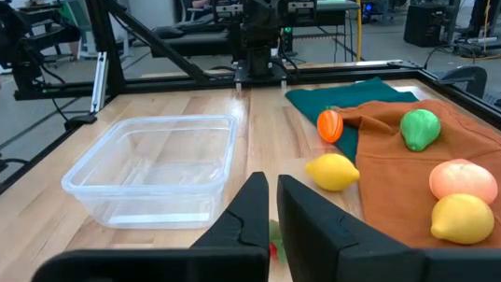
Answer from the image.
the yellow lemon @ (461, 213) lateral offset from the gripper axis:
right: 0.187 m
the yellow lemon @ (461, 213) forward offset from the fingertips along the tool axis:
0.129 m
